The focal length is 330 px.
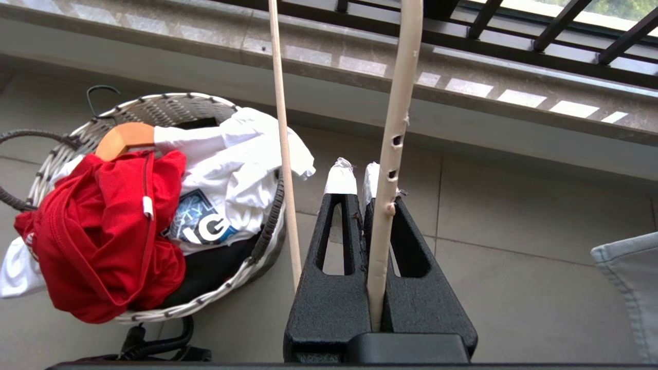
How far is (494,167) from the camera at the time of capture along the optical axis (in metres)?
0.881

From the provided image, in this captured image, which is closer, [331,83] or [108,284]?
[108,284]

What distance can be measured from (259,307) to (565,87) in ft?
2.569

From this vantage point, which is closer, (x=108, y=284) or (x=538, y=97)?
(x=108, y=284)

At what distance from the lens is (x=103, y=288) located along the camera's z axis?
37.6 centimetres

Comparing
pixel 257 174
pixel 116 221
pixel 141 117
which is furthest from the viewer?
pixel 141 117

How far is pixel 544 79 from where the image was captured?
2.162ft

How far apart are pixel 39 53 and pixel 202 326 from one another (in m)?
0.733

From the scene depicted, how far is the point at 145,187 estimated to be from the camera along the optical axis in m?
0.428

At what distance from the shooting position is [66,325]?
2.369ft

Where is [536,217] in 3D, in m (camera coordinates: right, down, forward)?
(0.525, 0.083, 0.849)

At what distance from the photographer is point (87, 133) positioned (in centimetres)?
52.3

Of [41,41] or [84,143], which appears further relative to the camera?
[41,41]

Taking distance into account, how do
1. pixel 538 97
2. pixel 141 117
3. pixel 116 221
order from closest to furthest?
pixel 116 221
pixel 141 117
pixel 538 97

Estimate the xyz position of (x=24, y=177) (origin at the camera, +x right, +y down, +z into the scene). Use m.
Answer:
(-0.749, -0.019, 0.816)

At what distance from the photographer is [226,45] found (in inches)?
25.21

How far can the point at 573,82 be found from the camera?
65.9cm

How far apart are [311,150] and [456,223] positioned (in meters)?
0.412

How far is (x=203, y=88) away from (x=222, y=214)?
1.448 feet

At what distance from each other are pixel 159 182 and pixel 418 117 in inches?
21.53

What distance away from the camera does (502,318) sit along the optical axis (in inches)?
30.19

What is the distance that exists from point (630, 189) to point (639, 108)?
0.322 meters

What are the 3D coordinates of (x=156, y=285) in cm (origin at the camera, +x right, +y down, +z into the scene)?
(-23.1, 13.3, 44.3)
